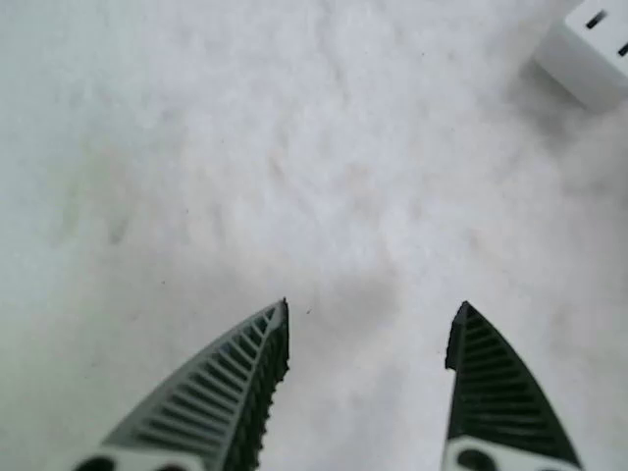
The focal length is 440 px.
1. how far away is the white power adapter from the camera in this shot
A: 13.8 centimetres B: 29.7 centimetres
A
